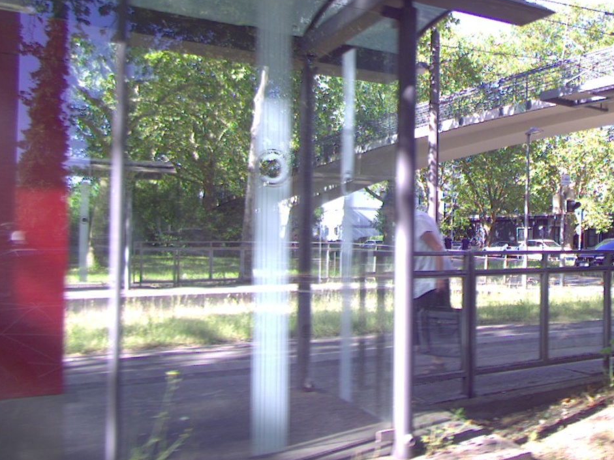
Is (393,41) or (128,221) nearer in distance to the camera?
(128,221)

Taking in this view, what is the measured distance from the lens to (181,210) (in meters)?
38.1

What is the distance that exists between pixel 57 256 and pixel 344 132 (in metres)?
1.78

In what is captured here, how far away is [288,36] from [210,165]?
35758 millimetres

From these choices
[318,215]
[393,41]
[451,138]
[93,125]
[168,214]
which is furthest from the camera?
[318,215]

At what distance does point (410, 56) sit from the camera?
3.21 m

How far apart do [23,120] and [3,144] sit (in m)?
0.12

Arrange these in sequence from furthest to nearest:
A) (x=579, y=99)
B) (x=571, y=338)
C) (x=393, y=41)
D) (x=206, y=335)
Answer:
(x=579, y=99), (x=206, y=335), (x=571, y=338), (x=393, y=41)

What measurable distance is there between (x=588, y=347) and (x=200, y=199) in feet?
116

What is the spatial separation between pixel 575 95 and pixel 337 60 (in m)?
16.2

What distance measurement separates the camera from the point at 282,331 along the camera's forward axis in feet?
29.9

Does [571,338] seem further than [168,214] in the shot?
No

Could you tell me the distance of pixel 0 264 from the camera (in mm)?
2797

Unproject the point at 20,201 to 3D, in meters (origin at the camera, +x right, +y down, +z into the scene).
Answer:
(-1.14, -0.11, 2.83)

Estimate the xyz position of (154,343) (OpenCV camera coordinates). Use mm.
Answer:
(-1842, 1354, 8437)

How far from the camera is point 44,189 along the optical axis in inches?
113

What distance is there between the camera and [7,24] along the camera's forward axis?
9.27 feet

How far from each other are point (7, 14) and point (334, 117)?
1.72 m

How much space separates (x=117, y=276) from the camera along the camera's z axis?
2852 millimetres

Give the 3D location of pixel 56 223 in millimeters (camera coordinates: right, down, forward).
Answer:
(-1022, -27, 2890)

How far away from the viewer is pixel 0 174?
2795mm

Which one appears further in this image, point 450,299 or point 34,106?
point 450,299

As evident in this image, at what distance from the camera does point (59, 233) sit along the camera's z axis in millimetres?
2798
